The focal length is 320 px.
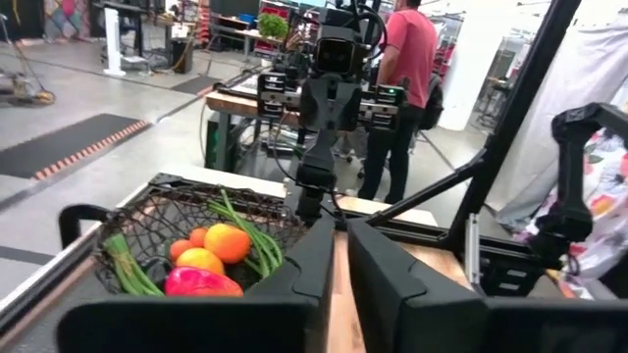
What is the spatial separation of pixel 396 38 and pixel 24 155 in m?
2.77

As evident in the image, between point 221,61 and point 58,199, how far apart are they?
4.25m

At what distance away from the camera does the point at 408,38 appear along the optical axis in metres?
1.94

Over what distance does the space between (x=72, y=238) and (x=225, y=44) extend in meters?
5.53

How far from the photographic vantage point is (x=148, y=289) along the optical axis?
0.41 metres

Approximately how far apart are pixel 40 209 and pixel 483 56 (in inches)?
209.40

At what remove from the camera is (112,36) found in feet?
14.98

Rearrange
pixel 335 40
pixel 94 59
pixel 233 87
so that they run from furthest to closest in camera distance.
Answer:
pixel 94 59, pixel 233 87, pixel 335 40

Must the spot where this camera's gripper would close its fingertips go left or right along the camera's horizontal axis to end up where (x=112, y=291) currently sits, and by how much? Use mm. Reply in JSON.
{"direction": "left", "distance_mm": 250}

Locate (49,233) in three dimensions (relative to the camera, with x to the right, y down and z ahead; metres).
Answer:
(-1.449, 0.298, 1.707)

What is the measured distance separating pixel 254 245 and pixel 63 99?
13.271ft

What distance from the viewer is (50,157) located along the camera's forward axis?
2388 millimetres

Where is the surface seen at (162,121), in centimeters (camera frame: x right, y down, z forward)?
(-169.5, -64.0, 348.9)

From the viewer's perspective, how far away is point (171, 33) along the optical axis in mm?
5207

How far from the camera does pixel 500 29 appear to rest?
4474 millimetres

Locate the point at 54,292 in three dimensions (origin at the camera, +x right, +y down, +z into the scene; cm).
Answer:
(-38.0, 16.5, 45.6)

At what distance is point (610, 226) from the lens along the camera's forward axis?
6.813ft

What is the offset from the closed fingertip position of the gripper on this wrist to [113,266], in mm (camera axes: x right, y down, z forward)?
(-282, 98, 313)

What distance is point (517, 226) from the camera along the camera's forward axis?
2906 millimetres

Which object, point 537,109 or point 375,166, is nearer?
point 375,166

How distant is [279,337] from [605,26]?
3.35 metres

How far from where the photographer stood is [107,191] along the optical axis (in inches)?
84.63

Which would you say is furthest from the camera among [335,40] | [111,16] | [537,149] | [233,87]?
[111,16]

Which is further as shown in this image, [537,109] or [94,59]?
[94,59]

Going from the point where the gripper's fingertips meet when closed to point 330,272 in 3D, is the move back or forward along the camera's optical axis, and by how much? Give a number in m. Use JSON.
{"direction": "back", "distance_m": 0.034}

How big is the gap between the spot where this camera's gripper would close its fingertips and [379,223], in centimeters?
65.8

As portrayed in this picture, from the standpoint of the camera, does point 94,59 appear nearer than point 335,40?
No
